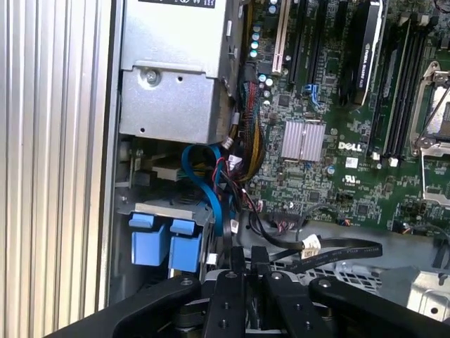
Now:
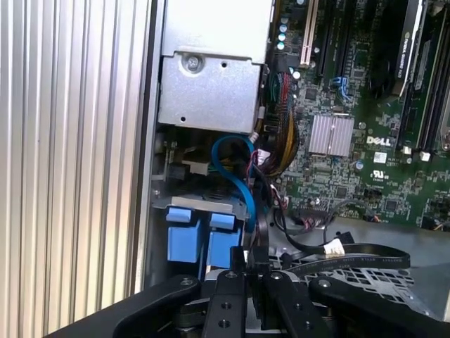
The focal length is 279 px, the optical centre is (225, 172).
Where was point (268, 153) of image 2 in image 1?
[240, 159]
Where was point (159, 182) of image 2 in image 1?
[125, 188]
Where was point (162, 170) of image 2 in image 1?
[128, 177]
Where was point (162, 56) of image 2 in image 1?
[122, 70]
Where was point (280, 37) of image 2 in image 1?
[253, 45]
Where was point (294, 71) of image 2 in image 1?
[266, 78]
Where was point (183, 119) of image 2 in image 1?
[142, 130]
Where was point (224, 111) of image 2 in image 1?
[181, 123]
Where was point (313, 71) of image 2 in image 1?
[286, 78]
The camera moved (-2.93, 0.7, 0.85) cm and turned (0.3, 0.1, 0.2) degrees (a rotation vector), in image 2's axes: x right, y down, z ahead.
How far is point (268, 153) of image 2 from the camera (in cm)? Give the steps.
In image 1: (240, 159)
Lens distortion: small
Corrected for the turn = (240, 159) rotated by (-0.3, -0.1, -0.2) degrees = (239, 160)
Parallax in x = 239 - 268 = -29 px
Pixels from centre = 239 - 225 = 14 px
Depth = (focal length * move right - pixels from centre * move ahead) / parallax = (279 * (-2.93) - 14 * 0.85) / (-29) = (-817.47 - 11.9) / (-29) = -829.37 / (-29) = 28.6 cm
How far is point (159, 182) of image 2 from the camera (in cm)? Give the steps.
In image 1: (125, 188)
Lens distortion: small
Corrected for the turn = (125, 188) rotated by (-0.3, -0.1, -0.2) degrees = (124, 190)
Parallax in x = 124 - 159 = -35 px
Pixels from centre = 124 - 225 = -101 px
Depth = (focal length * move right - pixels from centre * move ahead) / parallax = (279 * (-2.93) - (-101) * 0.85) / (-35) = (-817.47 - (-85.85)) / (-35) = -731.62 / (-35) = 20.9 cm
